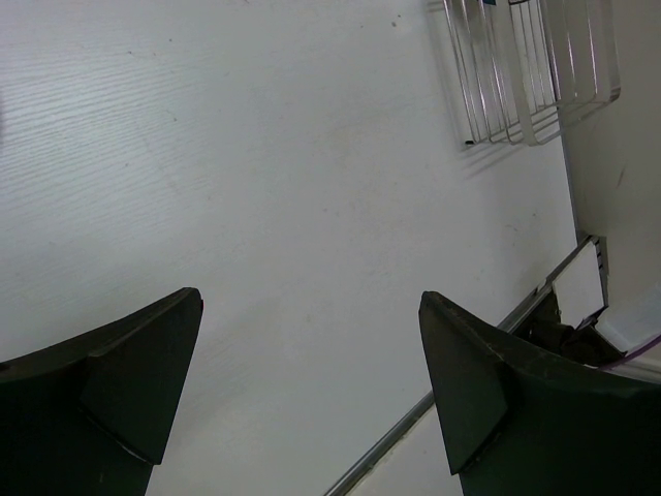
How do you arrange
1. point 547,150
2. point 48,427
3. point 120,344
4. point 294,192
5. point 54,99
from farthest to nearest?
point 547,150, point 294,192, point 54,99, point 120,344, point 48,427

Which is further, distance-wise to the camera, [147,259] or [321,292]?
[321,292]

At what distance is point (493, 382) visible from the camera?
0.083m

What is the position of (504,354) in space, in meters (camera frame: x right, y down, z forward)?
(0.038, 0.022, 0.085)

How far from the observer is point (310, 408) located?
0.453 m

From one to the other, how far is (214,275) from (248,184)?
0.094 m

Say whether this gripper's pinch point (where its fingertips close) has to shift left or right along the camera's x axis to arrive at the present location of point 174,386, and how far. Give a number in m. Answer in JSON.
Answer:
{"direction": "left", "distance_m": 0.041}

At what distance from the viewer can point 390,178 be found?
50.8 centimetres

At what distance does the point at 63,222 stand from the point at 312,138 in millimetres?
248

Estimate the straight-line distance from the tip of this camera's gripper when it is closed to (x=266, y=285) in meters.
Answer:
0.269

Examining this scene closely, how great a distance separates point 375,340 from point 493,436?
0.431 meters

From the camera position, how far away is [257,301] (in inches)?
16.05

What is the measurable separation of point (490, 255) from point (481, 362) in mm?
604

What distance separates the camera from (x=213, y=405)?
0.386 m

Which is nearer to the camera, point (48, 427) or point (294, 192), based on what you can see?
point (48, 427)

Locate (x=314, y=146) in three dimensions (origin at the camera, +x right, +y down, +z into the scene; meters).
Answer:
(-0.009, -0.115, 0.439)

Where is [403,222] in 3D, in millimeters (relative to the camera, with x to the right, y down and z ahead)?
(104, -38, 525)

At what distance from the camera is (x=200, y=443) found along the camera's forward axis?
0.381 metres

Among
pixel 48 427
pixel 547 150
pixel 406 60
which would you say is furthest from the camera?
pixel 547 150

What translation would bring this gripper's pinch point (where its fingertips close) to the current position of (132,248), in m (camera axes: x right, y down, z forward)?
(-0.153, -0.020, 0.187)

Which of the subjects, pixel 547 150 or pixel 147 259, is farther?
pixel 547 150

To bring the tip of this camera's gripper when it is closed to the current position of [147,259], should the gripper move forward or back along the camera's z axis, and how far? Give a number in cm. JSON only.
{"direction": "forward", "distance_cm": 19.5}

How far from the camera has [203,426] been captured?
1.253 ft

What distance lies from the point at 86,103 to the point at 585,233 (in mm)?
954

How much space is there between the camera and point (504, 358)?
8.3 centimetres

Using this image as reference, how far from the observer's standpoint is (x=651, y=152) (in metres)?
0.741

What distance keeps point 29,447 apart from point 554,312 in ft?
2.842
